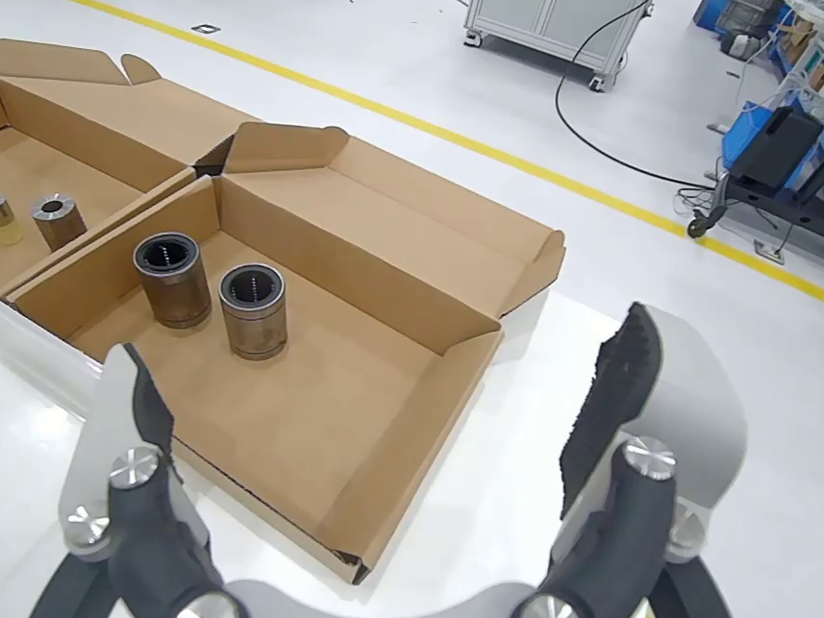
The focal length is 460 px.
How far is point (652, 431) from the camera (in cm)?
8.2
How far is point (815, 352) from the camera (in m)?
1.46
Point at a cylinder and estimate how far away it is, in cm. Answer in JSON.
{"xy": [166, 260], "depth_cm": 39.8}
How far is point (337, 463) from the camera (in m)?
0.36
